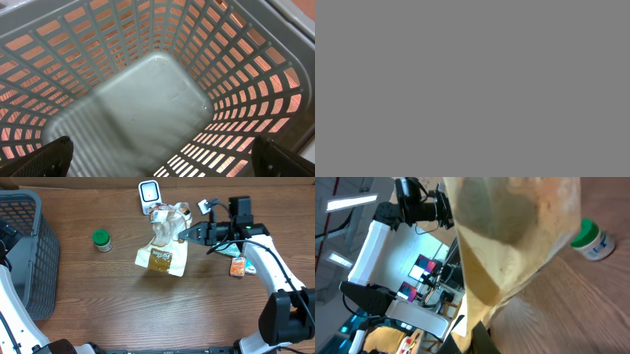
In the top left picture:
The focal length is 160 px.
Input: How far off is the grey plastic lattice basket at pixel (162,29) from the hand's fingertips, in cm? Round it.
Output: About 29 cm.
